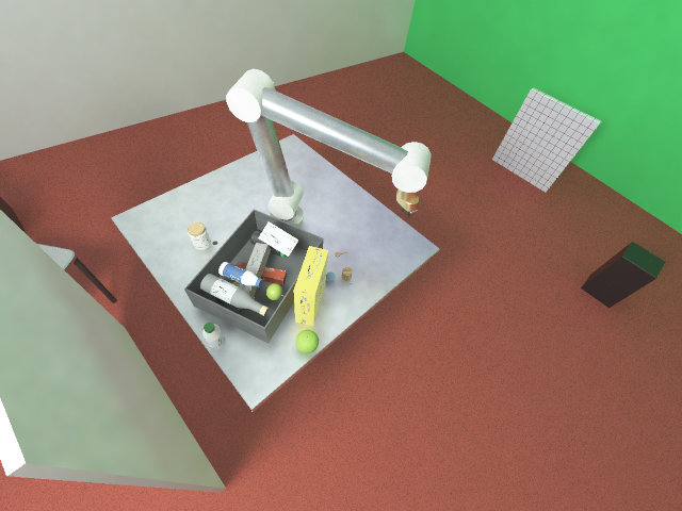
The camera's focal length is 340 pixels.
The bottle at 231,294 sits 1.1 m from the camera.
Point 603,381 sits 1.9 m from the camera.
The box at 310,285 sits 1.0 m from the camera.
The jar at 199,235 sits 1.3 m from the camera.
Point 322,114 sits 1.0 m from the camera.
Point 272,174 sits 1.2 m from the camera.
